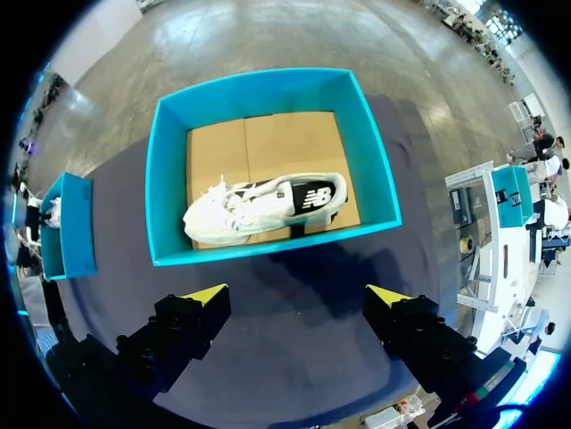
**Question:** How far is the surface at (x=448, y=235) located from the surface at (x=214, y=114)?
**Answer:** Roughly 67.9 cm.

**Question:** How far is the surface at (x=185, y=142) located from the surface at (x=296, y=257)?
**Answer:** Roughly 35.9 cm.

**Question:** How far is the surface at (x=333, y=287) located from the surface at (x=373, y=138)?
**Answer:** Roughly 29.4 cm.

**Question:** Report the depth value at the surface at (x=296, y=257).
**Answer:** Roughly 36.5 cm.

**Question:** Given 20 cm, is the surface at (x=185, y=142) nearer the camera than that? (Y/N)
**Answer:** N.

